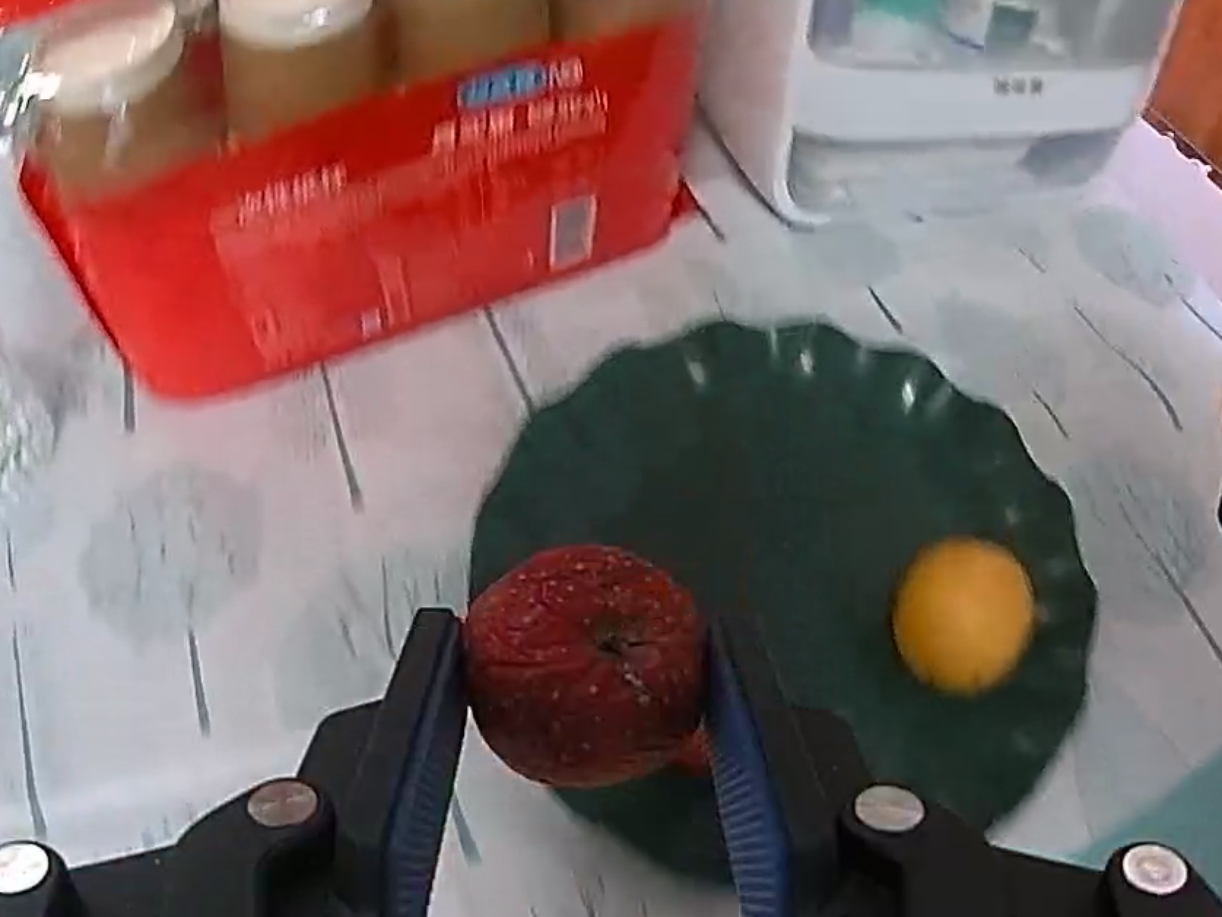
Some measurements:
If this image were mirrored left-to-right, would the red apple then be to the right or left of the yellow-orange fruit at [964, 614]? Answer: right
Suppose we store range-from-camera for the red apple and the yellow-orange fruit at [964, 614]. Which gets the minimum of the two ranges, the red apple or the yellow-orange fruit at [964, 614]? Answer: the red apple
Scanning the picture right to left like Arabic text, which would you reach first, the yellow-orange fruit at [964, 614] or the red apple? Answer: the yellow-orange fruit
